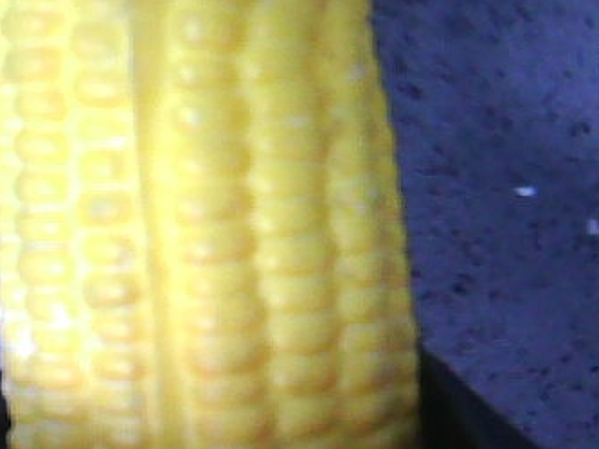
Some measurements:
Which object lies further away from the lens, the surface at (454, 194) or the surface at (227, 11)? surface at (454, 194)
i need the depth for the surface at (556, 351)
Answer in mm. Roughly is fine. 183
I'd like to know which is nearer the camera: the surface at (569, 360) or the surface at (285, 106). surface at (285, 106)
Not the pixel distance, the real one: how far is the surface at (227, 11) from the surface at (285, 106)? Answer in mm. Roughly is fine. 11
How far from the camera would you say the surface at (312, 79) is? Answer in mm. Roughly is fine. 89
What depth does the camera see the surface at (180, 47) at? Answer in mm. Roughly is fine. 84
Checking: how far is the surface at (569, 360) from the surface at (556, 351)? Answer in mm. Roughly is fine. 3
